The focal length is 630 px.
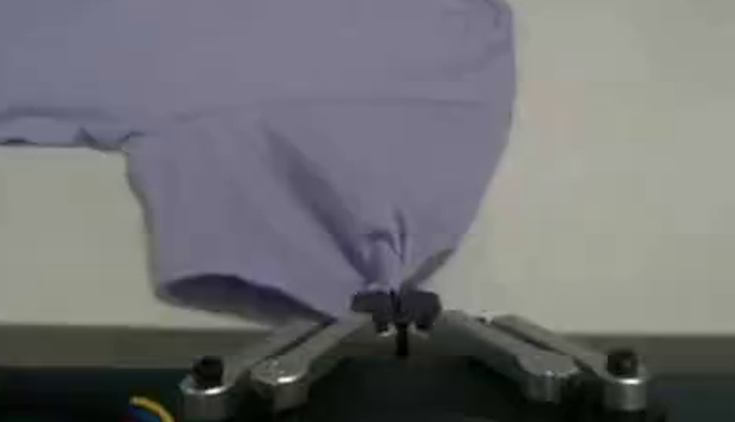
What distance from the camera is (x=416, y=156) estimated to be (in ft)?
1.009

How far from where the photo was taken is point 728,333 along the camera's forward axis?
0.239 metres

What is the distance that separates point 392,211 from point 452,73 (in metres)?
0.135

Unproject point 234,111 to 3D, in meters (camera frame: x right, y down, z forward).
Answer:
(-0.070, -0.053, 0.329)

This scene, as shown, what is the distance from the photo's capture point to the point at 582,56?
40.3cm

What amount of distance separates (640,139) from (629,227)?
0.075 meters

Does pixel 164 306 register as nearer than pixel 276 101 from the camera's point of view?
Yes

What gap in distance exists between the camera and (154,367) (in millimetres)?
242

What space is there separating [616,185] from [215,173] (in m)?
0.192

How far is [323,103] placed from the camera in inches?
13.20

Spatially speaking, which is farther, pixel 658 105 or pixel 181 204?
pixel 658 105

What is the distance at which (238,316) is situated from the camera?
23.9 centimetres

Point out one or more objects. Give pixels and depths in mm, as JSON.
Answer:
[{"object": "shirt", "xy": [202, 18], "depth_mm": 412}]

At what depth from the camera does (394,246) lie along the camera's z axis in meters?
0.253

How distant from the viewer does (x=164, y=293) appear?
248 millimetres

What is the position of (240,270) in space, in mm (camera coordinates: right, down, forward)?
(-48, 22, 242)

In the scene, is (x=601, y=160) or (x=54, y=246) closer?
(x=54, y=246)

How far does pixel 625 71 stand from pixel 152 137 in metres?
0.286
